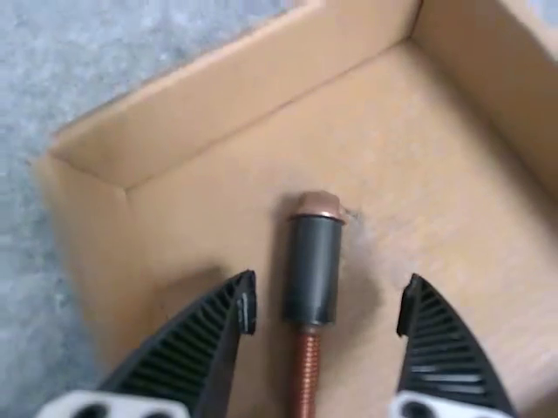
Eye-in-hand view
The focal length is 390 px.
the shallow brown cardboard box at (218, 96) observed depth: 13.9 centimetres
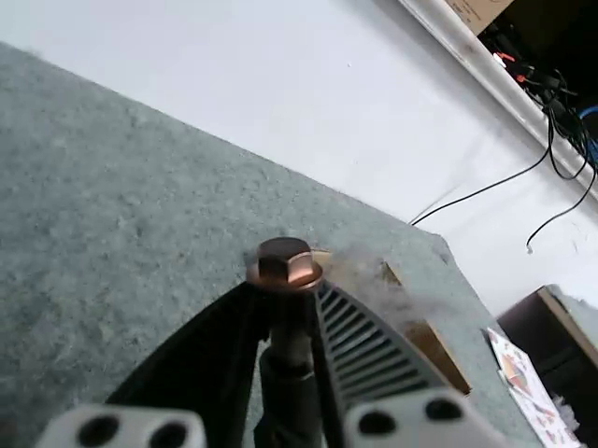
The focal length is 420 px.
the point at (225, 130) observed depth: 49.8 centimetres
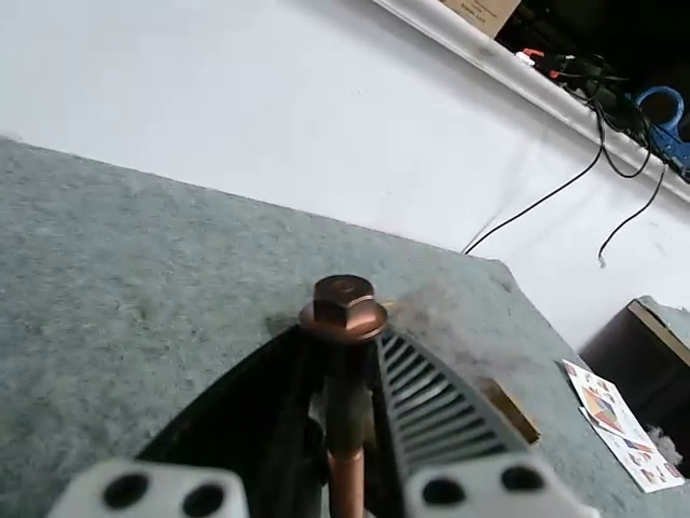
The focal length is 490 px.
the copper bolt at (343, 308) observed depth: 11.5 centimetres
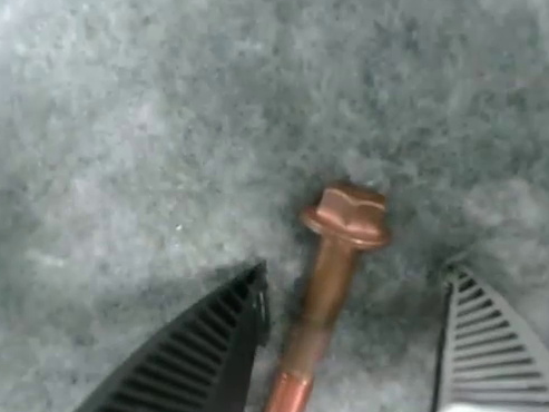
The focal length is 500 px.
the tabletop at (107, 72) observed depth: 11.4 centimetres
